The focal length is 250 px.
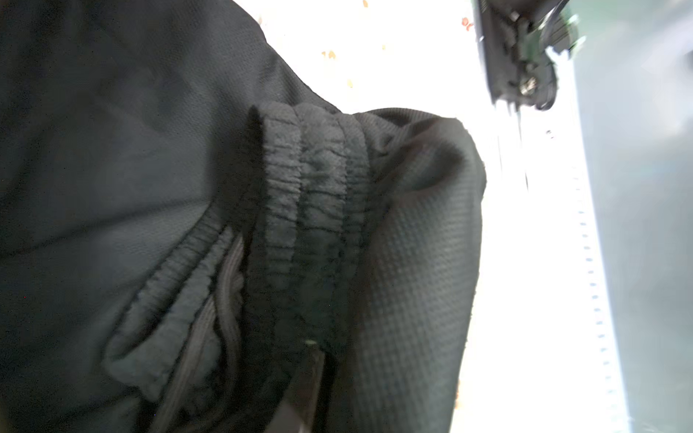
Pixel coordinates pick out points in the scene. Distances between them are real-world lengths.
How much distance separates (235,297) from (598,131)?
1.296 ft

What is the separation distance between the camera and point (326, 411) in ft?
0.224

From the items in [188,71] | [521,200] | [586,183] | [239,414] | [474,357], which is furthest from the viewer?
[586,183]

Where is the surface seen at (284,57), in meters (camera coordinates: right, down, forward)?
(-0.043, -0.104, 0.171)

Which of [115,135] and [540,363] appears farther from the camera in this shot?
[540,363]

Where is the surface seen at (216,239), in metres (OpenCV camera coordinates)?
(-0.061, 0.010, 0.117)

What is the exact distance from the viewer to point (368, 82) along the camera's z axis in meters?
0.191

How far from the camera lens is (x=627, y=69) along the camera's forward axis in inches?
12.57

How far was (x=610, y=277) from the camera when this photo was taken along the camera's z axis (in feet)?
0.819

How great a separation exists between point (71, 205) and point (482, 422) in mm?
269

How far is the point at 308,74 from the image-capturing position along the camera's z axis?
175 millimetres

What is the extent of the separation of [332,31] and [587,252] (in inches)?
12.02

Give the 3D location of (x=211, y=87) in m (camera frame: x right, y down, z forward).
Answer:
(-0.072, -0.064, 0.130)

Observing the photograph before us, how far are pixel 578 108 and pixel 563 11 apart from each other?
0.093 meters

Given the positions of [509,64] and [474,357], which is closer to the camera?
[474,357]

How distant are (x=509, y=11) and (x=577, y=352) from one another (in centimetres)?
30.4

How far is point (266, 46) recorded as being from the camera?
164mm

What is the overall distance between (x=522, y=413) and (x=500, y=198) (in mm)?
162

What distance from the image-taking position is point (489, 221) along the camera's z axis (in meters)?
0.210

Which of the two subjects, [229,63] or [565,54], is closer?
[229,63]

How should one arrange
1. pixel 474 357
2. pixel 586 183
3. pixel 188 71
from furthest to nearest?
pixel 586 183
pixel 474 357
pixel 188 71

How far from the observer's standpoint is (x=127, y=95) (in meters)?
0.116

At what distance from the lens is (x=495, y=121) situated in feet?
0.758
